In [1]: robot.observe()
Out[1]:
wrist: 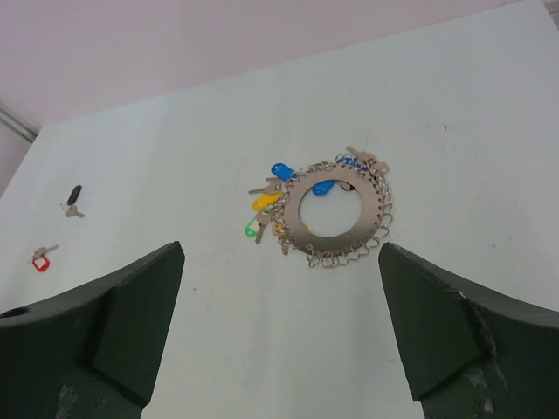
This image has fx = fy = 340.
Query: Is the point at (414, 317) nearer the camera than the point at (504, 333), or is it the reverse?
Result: point at (504, 333)
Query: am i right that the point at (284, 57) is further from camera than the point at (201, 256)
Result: Yes.
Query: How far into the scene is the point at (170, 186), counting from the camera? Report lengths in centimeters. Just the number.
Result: 59.3
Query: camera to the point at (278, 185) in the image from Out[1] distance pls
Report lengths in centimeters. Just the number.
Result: 50.9
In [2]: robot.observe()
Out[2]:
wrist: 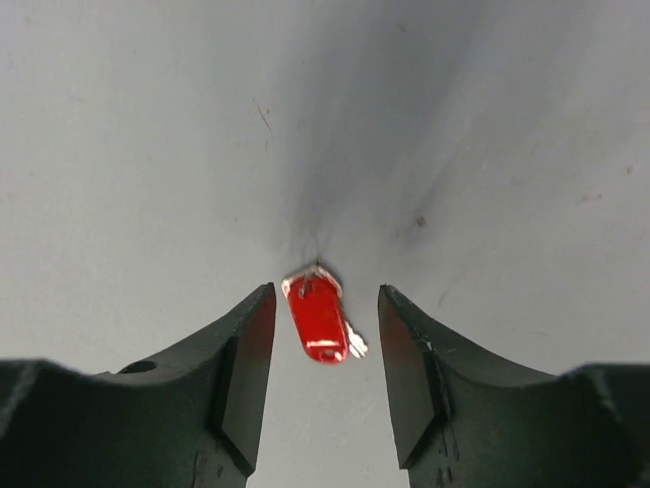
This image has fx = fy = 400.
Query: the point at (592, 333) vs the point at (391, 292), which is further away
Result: point at (592, 333)
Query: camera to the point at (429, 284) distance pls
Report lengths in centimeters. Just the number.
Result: 16.7
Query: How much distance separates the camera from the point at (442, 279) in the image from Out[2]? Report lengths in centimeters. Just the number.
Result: 16.5
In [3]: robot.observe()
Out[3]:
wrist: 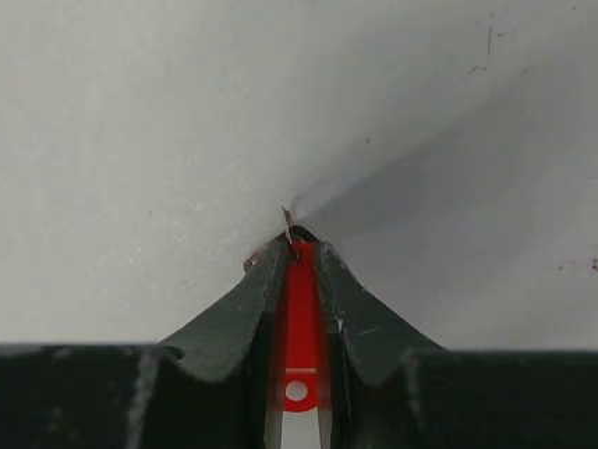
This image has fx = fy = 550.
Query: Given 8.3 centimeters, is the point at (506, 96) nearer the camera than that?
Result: No.
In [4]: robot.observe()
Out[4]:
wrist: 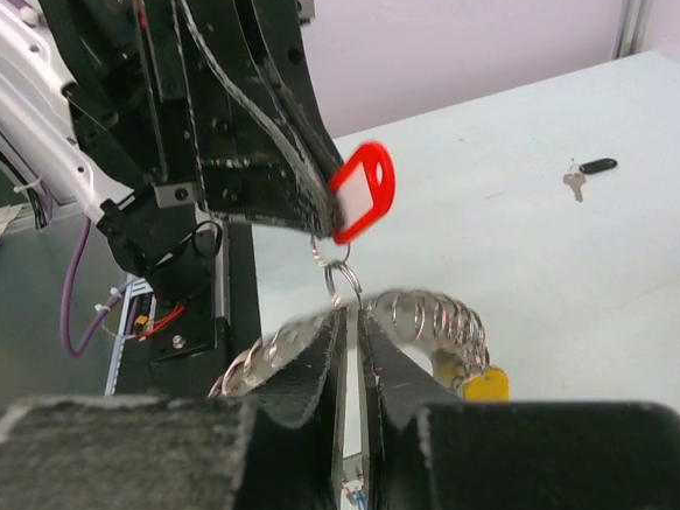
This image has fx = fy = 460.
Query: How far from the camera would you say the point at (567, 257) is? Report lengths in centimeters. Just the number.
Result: 47.7
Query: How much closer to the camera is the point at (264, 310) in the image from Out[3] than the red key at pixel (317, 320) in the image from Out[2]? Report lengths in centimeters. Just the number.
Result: 7.9
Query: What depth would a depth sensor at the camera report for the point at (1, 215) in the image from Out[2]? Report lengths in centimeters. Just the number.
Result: 18.0
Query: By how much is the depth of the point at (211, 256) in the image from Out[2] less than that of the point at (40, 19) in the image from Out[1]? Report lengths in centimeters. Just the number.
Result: 44.5
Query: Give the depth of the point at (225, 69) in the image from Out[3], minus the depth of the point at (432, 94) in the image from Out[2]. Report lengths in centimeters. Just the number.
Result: 2.1
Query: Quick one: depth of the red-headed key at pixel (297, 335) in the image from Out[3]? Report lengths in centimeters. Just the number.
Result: 14.5
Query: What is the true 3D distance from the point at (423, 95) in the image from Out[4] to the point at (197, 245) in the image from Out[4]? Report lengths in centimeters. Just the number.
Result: 46.1
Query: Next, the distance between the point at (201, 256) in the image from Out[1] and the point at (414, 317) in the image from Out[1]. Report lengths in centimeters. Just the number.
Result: 41.8
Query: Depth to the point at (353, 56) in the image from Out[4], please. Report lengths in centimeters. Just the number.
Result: 71.7
